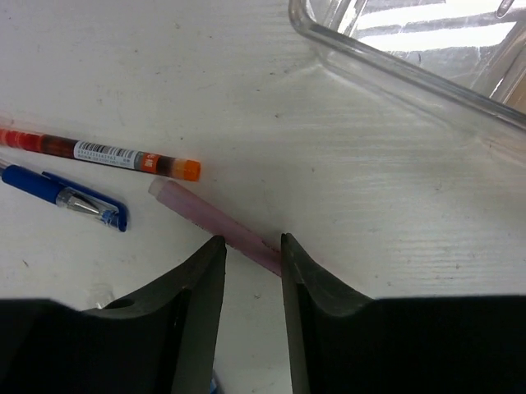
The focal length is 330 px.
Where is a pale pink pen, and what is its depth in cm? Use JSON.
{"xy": [168, 192], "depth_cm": 15.6}
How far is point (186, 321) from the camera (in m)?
0.073
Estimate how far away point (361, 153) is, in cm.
14.1
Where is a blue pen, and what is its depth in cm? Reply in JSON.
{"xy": [57, 190], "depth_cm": 15.7}
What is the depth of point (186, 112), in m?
0.146
